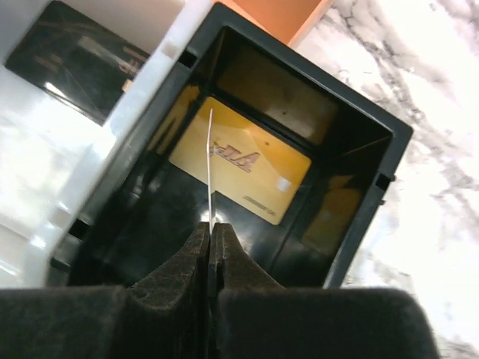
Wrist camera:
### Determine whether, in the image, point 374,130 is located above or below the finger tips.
above

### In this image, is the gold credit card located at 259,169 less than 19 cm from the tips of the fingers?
yes

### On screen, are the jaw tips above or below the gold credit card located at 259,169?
below

